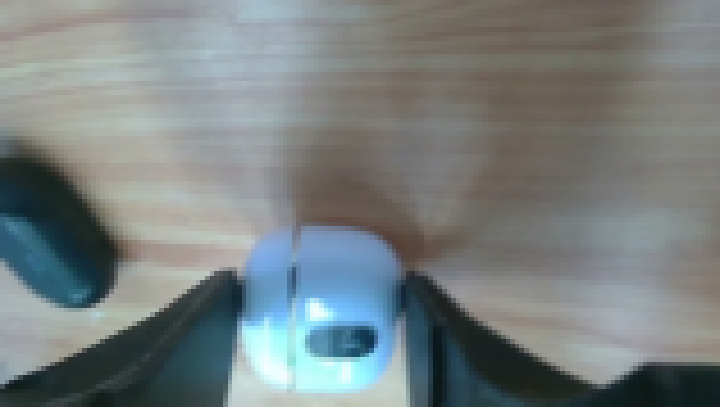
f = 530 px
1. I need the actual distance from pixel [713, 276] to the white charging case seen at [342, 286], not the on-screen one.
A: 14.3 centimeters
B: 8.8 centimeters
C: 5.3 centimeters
B
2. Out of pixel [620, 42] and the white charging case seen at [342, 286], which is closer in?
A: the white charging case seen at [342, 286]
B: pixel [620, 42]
B
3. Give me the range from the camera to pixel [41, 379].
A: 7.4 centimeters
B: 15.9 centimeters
A
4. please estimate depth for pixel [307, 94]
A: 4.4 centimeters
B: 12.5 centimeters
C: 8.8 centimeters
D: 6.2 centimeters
B
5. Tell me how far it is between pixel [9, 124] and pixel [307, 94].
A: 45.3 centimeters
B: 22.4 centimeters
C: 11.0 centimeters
C
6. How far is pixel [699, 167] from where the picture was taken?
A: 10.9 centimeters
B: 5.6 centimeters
A
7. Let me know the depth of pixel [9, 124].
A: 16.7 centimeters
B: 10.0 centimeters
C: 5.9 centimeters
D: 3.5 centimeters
A
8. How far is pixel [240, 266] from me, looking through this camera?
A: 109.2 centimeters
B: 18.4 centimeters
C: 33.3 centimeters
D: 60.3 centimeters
B
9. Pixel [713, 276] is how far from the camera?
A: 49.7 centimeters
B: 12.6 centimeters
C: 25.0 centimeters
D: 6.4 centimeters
B
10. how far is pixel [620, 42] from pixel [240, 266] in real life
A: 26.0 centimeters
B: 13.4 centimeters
B
